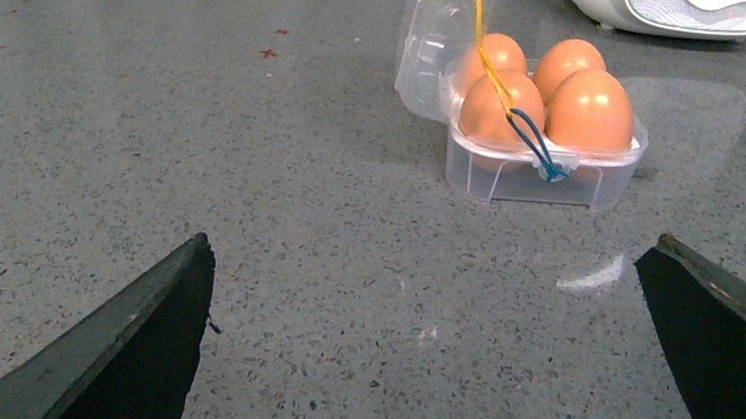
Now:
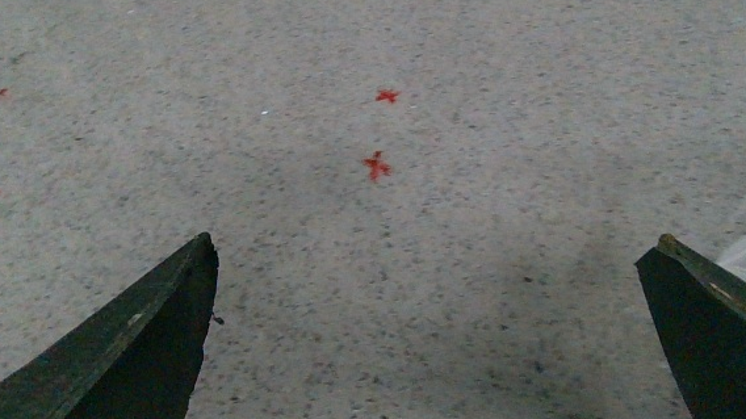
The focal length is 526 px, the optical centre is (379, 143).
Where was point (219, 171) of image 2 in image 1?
[167, 49]
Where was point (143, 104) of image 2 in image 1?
[119, 24]
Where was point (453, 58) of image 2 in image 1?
[328, 24]
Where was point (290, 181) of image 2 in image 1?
[213, 56]
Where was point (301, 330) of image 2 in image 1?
[207, 101]
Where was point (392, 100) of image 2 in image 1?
[285, 34]
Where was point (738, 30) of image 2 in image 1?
[495, 29]
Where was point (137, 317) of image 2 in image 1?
on the gripper
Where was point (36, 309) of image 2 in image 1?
[31, 87]
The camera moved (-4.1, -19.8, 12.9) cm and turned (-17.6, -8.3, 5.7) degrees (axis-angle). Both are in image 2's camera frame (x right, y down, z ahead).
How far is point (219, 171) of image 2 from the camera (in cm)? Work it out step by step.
Same point in image 1: (167, 49)
Lens distortion: small
Corrected for the turn = (167, 49) rotated by (17.6, 8.3, -5.7) degrees = (218, -104)
Parallax in y = -104 − 171 = -275 px
Pixels from centre = -104 − 143 = -247 px
Depth = (focal length × move down − pixels from centre × move ahead) ÷ parallax = (526 × (-19.8) − (-247) × 12.9) ÷ (-275) = (-10414.8 − (-3186.3)) ÷ (-275) = -7228.5 ÷ (-275) = 26.3 cm
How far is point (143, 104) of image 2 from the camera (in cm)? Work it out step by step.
Same point in image 1: (119, 24)
Lens distortion: small
Corrected for the turn = (119, 24) rotated by (17.6, 8.3, -5.7) degrees = (166, -125)
Parallax in y = -125 − 104 = -229 px
Pixels from centre = -125 − 143 = -268 px
Depth = (focal length × move down − pixels from centre × move ahead) ÷ parallax = (526 × (-19.8) − (-268) × 12.9) ÷ (-229) = (-10414.8 − (-3457.2)) ÷ (-229) = -6957.6 ÷ (-229) = 30.4 cm
